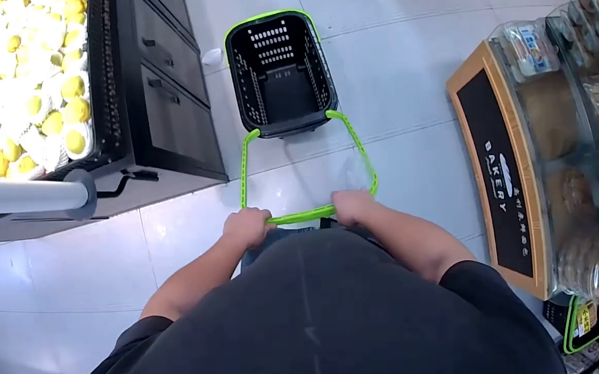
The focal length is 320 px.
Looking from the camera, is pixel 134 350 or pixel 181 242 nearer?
pixel 134 350

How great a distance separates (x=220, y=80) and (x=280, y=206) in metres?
0.731

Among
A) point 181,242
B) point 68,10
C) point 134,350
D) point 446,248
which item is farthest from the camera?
point 181,242

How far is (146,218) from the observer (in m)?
1.606

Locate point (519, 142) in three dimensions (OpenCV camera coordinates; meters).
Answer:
(0.819, -0.155, 0.942)

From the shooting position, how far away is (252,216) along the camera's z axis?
0.679m

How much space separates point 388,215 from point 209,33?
1.538 meters

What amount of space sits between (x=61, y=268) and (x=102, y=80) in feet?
5.470

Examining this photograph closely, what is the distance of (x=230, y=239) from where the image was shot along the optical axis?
572mm

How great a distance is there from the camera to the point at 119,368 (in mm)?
197

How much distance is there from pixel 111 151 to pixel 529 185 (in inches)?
53.38

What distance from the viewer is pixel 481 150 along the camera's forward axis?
126.5cm

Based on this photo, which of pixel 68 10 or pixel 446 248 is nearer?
pixel 446 248

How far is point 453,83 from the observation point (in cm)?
137.6

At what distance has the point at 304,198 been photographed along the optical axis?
1.570 metres

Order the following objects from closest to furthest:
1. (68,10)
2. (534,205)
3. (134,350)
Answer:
(134,350) → (68,10) → (534,205)

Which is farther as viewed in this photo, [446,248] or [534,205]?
[534,205]

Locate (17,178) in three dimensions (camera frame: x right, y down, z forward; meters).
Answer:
(-0.732, -0.021, 0.579)

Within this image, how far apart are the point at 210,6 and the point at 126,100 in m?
1.223

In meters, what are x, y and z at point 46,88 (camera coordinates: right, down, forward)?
(-0.628, -0.257, 0.577)

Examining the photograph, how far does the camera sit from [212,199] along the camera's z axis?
157.9 cm

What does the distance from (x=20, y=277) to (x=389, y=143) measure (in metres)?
2.745

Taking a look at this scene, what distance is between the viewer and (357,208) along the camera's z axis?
0.627 meters
